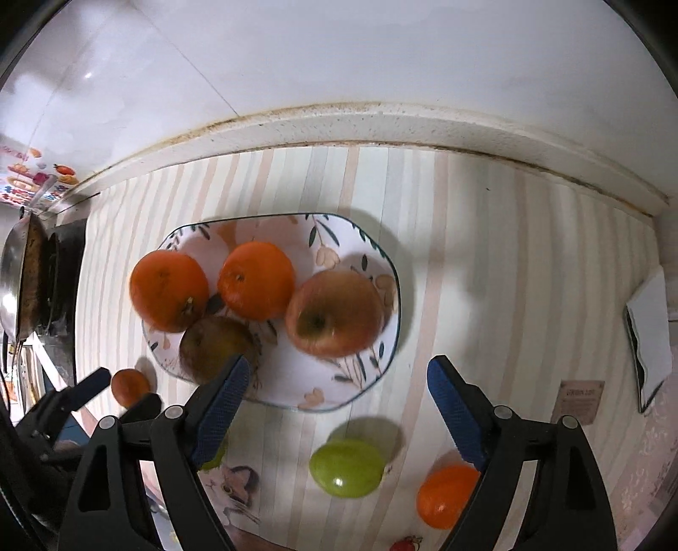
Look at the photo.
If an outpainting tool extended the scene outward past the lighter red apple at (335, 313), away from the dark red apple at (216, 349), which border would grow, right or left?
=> right
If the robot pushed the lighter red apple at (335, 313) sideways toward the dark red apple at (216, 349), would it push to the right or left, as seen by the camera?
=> left
